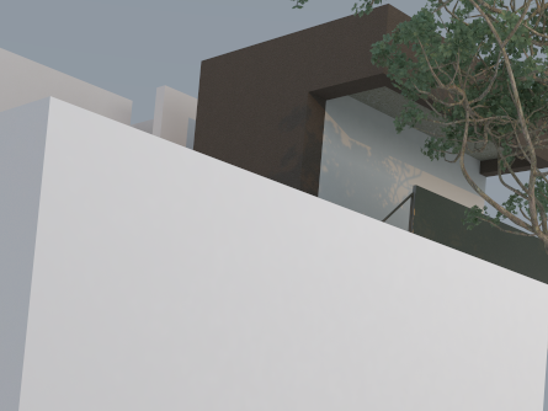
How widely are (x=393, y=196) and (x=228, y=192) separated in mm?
8175

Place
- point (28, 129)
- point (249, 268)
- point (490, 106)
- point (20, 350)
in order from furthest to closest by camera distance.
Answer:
point (490, 106)
point (249, 268)
point (28, 129)
point (20, 350)

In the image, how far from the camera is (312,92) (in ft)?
40.4

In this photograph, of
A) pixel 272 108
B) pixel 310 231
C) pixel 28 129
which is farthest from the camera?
pixel 272 108

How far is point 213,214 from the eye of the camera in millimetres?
5187

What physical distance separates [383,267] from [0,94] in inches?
336

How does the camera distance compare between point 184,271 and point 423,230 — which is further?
point 423,230

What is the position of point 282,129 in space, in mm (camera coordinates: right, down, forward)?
(87, -818, 12411)

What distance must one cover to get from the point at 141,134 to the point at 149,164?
0.13 meters

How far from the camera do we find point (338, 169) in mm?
12544

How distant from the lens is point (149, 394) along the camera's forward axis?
187 inches

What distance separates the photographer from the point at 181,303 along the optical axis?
4.97 metres

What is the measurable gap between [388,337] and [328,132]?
21.4ft

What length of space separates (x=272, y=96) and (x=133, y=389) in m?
8.21

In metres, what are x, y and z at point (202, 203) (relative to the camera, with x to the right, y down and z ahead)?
(-0.33, -0.01, 5.14)

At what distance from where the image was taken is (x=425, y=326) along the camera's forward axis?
21.0 ft

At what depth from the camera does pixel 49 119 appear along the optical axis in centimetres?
454

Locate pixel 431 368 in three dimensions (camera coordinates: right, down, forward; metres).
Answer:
(0.93, 0.95, 6.41)

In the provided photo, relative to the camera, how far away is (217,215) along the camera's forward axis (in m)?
5.20

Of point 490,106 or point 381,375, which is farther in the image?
point 490,106

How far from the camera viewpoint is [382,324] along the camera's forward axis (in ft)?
20.0

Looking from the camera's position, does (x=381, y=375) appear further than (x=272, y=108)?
No

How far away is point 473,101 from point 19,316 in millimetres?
5983
